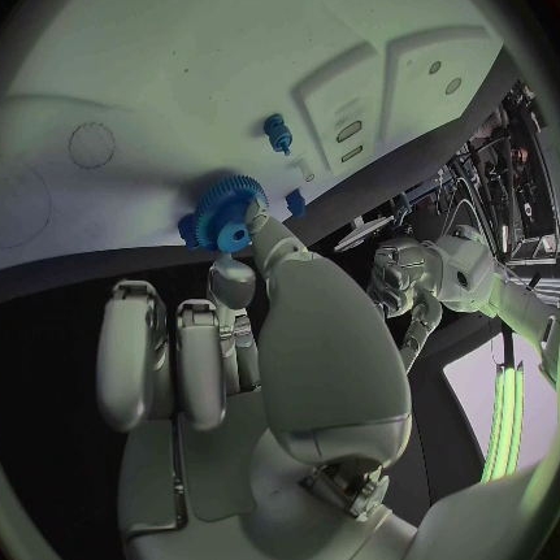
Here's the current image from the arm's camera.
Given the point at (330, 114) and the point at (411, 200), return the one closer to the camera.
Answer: the point at (330, 114)
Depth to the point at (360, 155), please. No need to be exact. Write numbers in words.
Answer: seventeen centimetres
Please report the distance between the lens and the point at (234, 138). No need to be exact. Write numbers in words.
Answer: nine centimetres
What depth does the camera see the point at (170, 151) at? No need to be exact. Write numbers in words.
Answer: seven centimetres
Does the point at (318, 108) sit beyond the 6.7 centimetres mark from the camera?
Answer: yes
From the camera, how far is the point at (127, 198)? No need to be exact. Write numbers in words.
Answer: eight centimetres
